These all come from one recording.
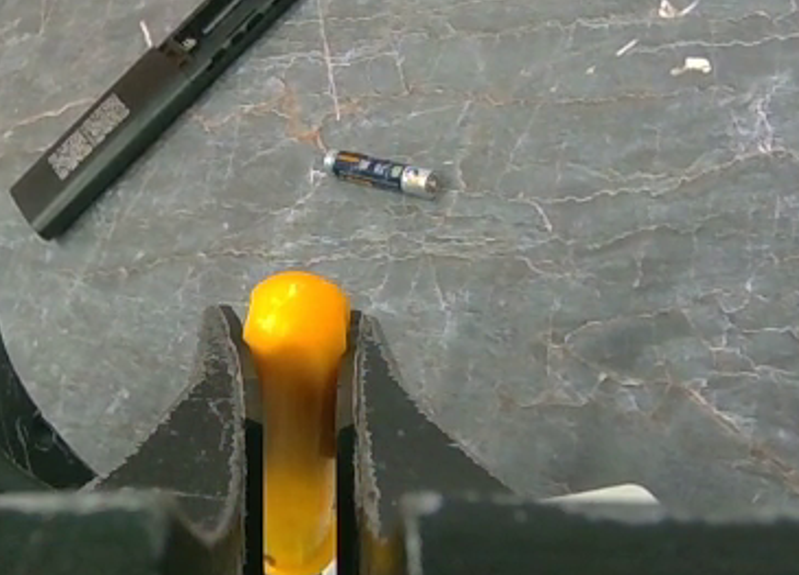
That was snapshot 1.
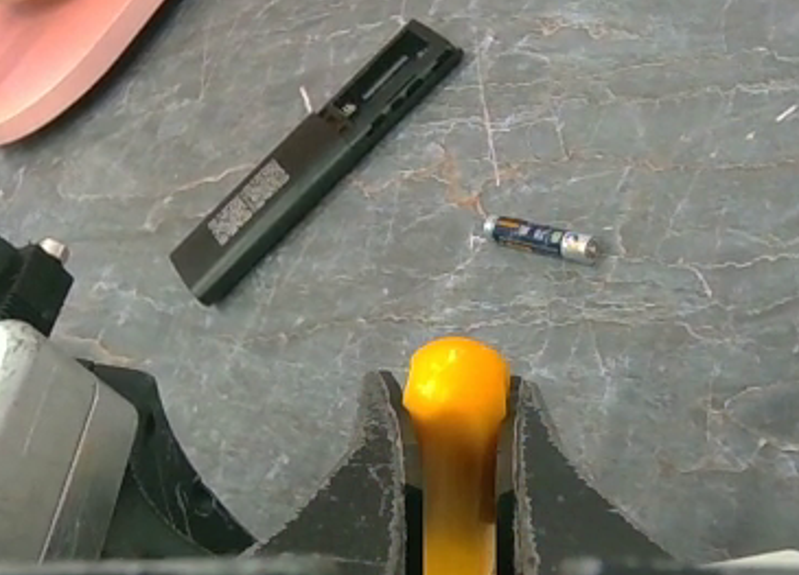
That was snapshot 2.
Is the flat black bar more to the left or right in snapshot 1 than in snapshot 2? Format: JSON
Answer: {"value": "left"}
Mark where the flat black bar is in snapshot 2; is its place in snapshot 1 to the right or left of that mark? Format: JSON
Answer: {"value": "left"}
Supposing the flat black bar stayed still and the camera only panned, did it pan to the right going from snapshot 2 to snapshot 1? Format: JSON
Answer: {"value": "yes"}
